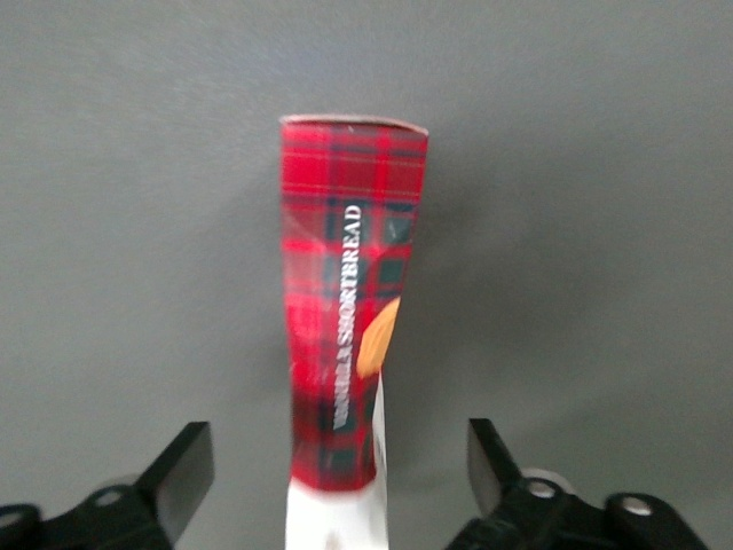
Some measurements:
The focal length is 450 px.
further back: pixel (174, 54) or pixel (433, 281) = pixel (433, 281)
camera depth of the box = 14.0 centimetres
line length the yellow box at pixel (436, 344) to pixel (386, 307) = not visible
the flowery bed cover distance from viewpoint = flowery bed cover not visible
